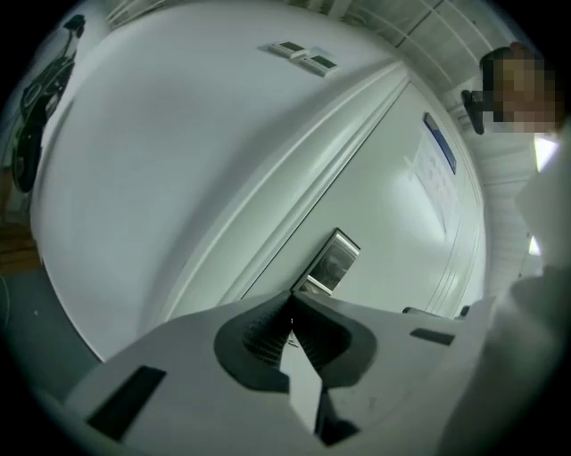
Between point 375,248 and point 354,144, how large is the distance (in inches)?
8.95

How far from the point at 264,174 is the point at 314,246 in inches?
5.82

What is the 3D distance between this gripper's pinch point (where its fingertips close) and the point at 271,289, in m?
0.133

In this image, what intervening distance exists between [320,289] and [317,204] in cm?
15.4

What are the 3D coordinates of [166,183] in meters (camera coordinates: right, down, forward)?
(-0.218, -0.078, 0.187)

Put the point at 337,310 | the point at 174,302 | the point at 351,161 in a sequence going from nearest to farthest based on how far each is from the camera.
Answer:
1. the point at 337,310
2. the point at 174,302
3. the point at 351,161

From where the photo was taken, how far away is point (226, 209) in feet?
0.612

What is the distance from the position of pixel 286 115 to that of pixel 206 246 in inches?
10.80

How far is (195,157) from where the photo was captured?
0.639 ft

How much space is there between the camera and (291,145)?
0.198 metres

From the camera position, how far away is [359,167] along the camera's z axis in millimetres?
249

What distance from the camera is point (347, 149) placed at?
0.238 m

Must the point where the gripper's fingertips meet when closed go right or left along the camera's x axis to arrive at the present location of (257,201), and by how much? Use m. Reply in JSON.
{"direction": "left", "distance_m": 0.054}

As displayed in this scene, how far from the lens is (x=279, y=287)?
22.7 centimetres

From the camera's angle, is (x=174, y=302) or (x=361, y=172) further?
(x=361, y=172)

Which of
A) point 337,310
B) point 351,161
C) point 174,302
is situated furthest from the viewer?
point 351,161

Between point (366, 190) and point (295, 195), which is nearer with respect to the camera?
point (295, 195)

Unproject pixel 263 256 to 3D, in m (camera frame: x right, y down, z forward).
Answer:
(-0.041, 0.051, 0.218)

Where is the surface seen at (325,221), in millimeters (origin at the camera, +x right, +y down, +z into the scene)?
(67, -10, 239)

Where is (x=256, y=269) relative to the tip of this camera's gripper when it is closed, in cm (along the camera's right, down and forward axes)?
(-6.1, 1.9, 10.7)

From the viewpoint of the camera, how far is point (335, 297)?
0.810 ft

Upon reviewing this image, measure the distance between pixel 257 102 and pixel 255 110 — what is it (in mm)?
23

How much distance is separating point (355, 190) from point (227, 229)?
24.4 cm

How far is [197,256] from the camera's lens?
7.09 inches

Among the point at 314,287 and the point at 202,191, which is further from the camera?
the point at 314,287

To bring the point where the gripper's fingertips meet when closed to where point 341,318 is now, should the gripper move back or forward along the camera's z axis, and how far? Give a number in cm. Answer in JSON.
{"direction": "back", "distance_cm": 5.1}

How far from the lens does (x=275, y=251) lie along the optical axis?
224 mm
